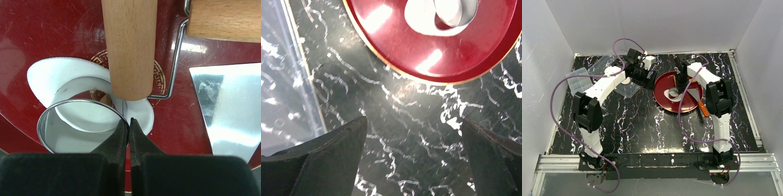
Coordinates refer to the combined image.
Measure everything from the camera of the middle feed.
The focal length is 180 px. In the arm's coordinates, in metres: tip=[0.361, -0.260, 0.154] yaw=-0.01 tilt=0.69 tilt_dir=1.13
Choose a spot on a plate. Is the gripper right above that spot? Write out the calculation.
Plate: at (474, 53)
Where the gripper would land: (385, 89)
Gap right in the image ≈ 0.156 m
Gap up in the image ≈ 0.055 m
Image right, in the arm's axes = (cos(yaw), sin(yaw)) = (cos(-0.01), sin(-0.01)) = (1.000, -0.010)
Image up, in the arm's axes = (-sin(yaw), cos(yaw)) = (0.010, 1.000)
Move = gap right × image right + gap up × image up = 0.156 × (1.000, -0.010) + 0.055 × (0.010, 1.000) = (0.157, 0.053) m
Target = tip + move = (0.361, -0.260) + (0.157, 0.053) = (0.518, -0.207) m
Distance to move = √(0.157² + 0.053²) = 0.166 m
Lined up (within 0.02 m)? 0.166 ≥ 0.02, so no
